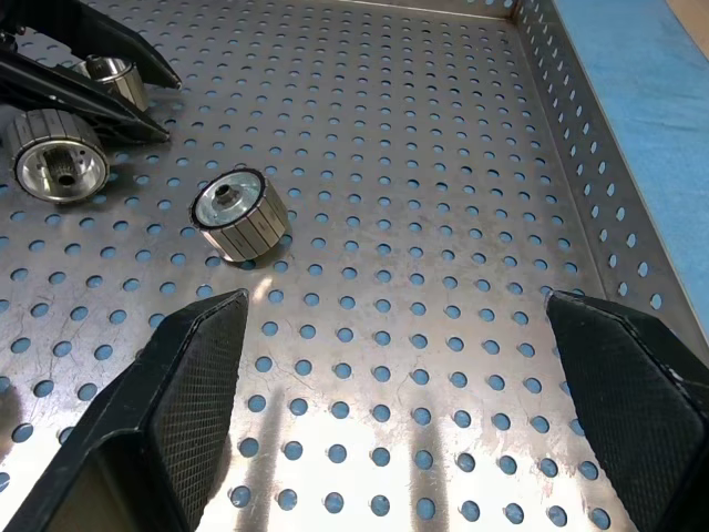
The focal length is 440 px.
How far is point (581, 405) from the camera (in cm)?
8.8
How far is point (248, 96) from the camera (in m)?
0.25
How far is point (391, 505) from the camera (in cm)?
14.0
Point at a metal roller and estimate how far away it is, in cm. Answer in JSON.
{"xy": [239, 213], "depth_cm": 17.4}
